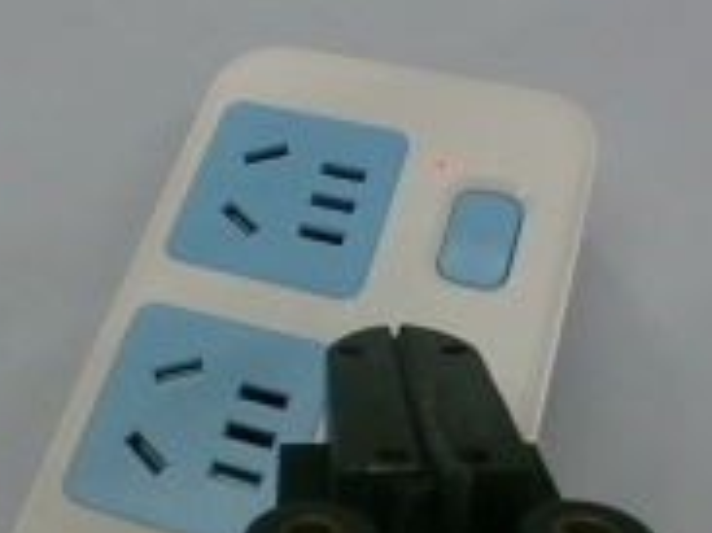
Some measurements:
Seen from the camera, pixel (671, 106) lies at a depth of 19 cm.
Seen from the camera, pixel (142, 200) lies at a depth of 18 cm.
Seen from the camera, the blue switch at (476, 243) lies at a depth of 14 cm.
Seen from the camera, pixel (219, 484) lies at a depth of 12 cm.
Seen from the camera, pixel (36, 254) lies at a depth of 18 cm.
Seen from the camera, pixel (698, 142) lies at a depth of 18 cm.
The straight-line distance between pixel (671, 106) and the blue switch at (476, 243) is 7 cm.
The distance from the camera to pixel (305, 285) is 14 cm.
